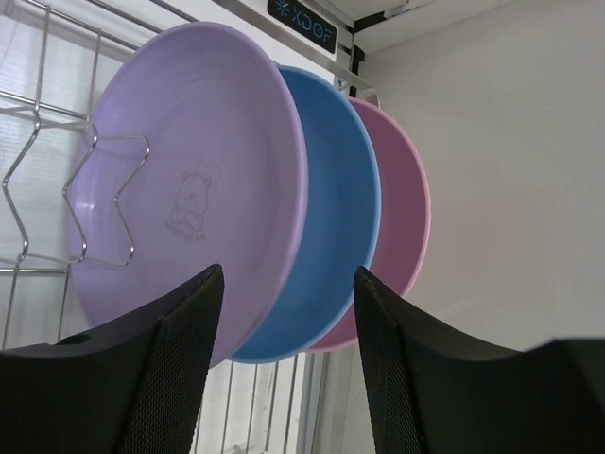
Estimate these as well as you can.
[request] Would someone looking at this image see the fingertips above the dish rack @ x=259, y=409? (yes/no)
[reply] yes
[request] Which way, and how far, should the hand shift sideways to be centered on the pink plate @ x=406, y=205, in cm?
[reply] right by 7.6 cm
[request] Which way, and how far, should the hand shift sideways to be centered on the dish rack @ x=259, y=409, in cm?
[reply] left by 4.3 cm
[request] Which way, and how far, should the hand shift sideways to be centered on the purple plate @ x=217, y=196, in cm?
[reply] left by 4.3 cm
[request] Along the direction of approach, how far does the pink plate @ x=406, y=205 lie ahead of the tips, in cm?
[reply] around 9.1 cm
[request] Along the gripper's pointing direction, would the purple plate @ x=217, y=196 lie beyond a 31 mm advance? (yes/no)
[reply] yes
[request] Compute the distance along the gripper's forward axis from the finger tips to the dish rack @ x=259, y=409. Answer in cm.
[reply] around 2.6 cm
